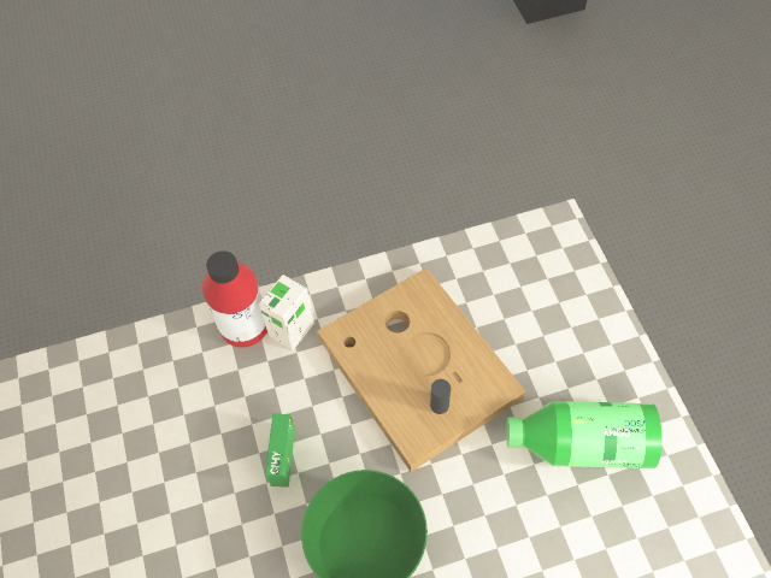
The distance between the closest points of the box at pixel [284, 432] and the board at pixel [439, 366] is 74 mm.
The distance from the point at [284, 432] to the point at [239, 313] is 130 mm.
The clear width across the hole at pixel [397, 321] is 27 mm.
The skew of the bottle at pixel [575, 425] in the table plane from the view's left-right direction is 2°.
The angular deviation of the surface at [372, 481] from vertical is 14°.
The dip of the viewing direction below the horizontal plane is 60°.
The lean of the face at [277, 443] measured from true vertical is 90°.
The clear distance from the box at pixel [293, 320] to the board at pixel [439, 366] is 15 mm.
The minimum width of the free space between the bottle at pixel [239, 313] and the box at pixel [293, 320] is 5 mm.
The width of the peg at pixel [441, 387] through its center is 20 mm.
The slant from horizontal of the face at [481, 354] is 0°.
